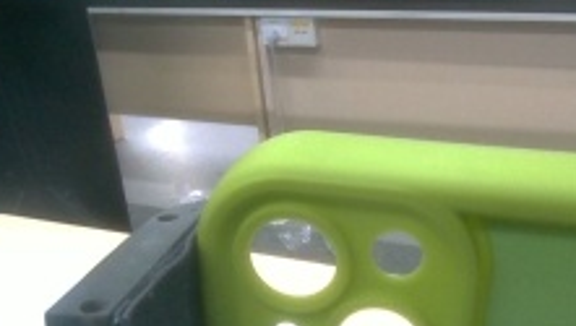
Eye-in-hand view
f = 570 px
Question: What depth would a depth sensor at the camera report for point (551, 142)? Give it in m. Digits only.
Answer: 1.48

Question: What distance separates point (303, 24) from point (105, 220)? Give it in m. Digits only.
Answer: 0.76

Question: How far is point (551, 142) to point (254, 50)? Give it in m. Digits only.
Answer: 0.91

Question: What's the camera's distance to point (105, 220)? Give it in m. Digits only.
Answer: 1.61

Question: What depth does the camera see point (303, 24) at? Give it in m. Digits only.
Answer: 1.66

